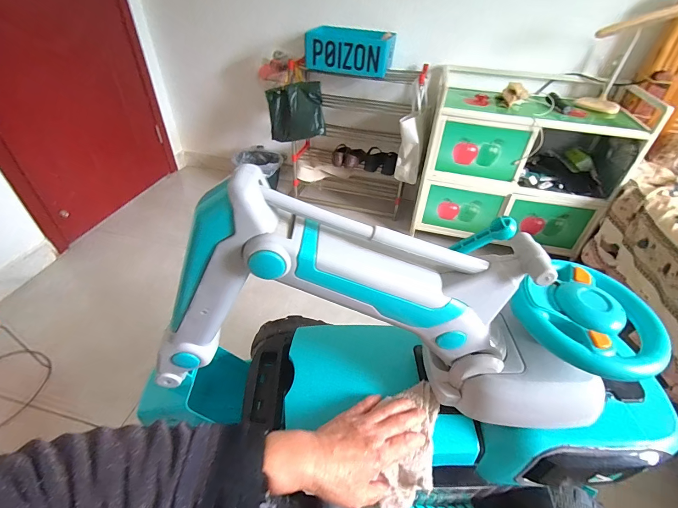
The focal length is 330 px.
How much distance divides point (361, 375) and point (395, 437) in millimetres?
131

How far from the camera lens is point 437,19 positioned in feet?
4.768

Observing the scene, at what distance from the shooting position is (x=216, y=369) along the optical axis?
0.540m

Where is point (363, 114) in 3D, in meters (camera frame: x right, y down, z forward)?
(0.122, -0.696, 1.665)

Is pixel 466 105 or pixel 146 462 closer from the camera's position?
pixel 146 462

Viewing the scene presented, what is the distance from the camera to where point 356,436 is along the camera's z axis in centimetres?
34.6

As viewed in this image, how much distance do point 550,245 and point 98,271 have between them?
1887 millimetres

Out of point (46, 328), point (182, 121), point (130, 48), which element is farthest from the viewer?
point (182, 121)

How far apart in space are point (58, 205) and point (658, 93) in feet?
7.975

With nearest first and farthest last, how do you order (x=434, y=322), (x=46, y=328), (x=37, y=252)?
(x=434, y=322), (x=46, y=328), (x=37, y=252)

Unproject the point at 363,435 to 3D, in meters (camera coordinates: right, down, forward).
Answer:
(0.026, 0.190, 0.349)

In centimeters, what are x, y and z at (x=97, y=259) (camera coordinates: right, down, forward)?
(-95.7, 2.0, 132.3)

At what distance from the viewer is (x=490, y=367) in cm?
37.2

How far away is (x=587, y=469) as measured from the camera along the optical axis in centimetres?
38.4

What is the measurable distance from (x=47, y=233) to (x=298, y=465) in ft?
5.236

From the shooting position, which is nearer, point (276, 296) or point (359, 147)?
point (276, 296)

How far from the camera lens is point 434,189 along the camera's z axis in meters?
1.452

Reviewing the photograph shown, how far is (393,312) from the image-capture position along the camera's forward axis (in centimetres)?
32.7

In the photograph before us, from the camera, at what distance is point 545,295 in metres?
0.369

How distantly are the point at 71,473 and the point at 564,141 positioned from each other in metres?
1.814

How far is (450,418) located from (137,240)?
1372 mm

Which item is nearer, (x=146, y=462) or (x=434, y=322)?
(x=146, y=462)

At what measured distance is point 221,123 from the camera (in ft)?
6.177
